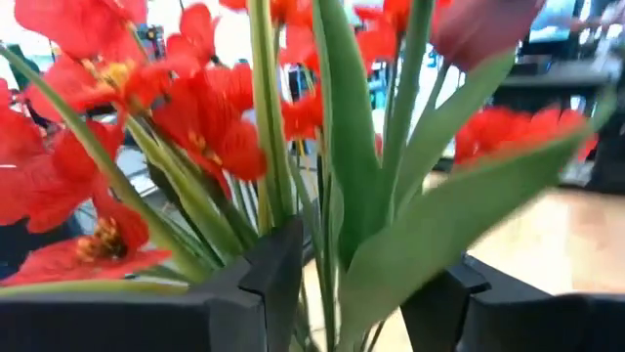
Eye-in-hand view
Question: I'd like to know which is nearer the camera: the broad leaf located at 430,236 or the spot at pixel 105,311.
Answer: spot at pixel 105,311

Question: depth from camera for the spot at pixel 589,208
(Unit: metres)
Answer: 0.515

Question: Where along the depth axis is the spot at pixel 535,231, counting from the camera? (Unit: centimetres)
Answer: 47.2

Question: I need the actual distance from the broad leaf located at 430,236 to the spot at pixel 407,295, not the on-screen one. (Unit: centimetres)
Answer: 1.9

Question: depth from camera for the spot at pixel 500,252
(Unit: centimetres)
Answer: 43.4

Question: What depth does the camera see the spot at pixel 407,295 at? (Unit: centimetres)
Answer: 8.2

